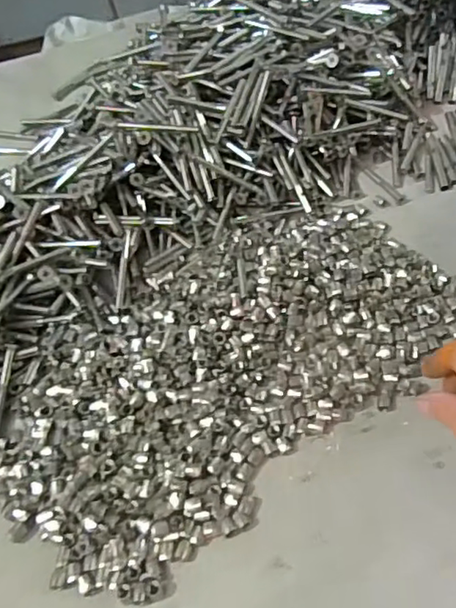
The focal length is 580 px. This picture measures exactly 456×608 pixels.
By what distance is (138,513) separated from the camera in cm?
41.0

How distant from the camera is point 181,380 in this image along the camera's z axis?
0.46 meters

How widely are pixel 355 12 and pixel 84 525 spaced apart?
57.4 cm

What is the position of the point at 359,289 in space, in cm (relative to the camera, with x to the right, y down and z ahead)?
(11.1, -1.3, 47.3)

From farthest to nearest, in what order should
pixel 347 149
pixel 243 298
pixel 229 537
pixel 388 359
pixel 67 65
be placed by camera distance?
pixel 67 65, pixel 347 149, pixel 243 298, pixel 388 359, pixel 229 537

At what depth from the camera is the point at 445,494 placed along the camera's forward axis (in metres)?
0.38

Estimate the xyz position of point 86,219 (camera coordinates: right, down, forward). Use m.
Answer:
(-0.131, -0.081, 0.567)

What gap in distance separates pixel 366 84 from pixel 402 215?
160 mm

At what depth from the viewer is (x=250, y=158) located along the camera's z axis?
53.8 centimetres

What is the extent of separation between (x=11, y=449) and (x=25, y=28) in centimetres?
142.9

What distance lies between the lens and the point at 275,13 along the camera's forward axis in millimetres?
611

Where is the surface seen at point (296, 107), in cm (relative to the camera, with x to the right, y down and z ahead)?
(6.9, -19.6, 56.1)

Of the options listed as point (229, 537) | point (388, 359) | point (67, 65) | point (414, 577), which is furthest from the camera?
point (67, 65)

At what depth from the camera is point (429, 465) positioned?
0.39 meters

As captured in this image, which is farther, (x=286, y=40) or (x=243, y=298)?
(x=286, y=40)

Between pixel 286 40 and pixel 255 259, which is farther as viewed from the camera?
pixel 286 40

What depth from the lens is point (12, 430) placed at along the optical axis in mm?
478

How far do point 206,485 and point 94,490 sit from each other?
7.8 cm

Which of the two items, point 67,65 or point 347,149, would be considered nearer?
point 347,149

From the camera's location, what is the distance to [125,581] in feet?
1.29

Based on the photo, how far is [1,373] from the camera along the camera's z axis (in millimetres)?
499

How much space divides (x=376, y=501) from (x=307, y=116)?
0.35m

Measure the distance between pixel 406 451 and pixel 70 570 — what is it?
0.777ft
